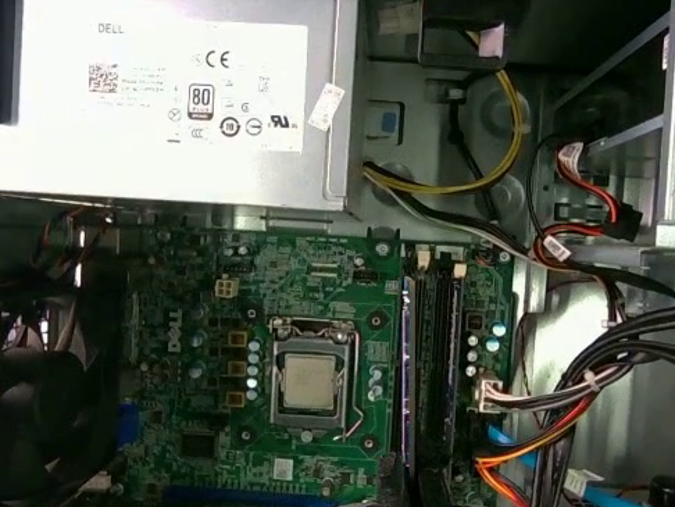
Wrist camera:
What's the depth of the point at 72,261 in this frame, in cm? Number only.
28.7

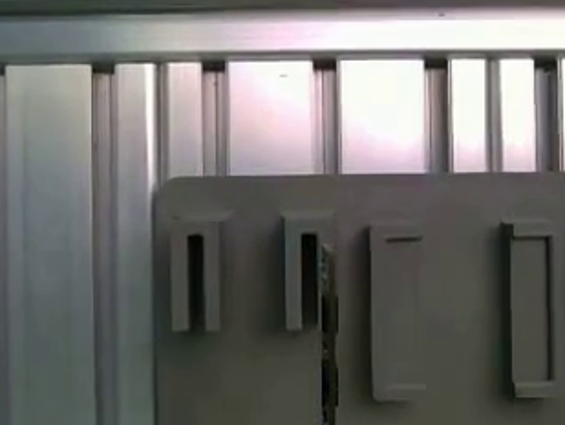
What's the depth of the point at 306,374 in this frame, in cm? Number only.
25.4

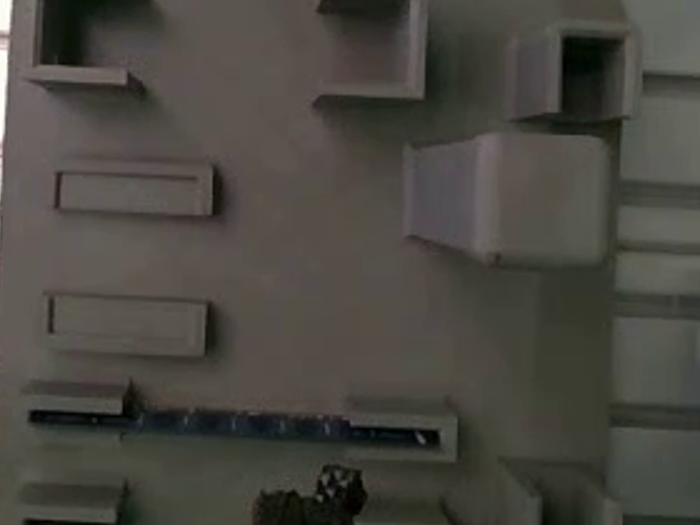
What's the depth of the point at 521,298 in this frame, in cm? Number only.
36.1

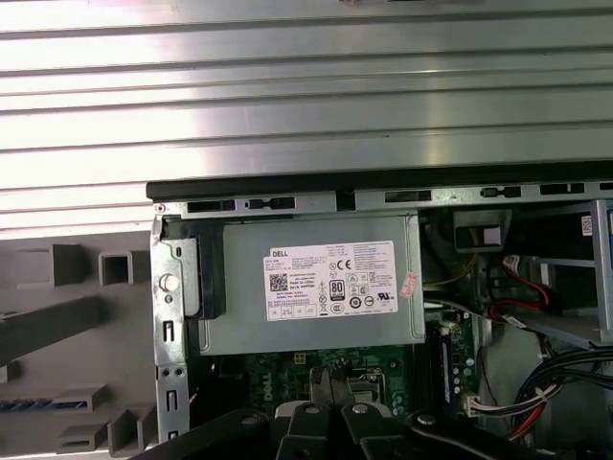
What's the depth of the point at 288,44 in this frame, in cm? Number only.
38.7

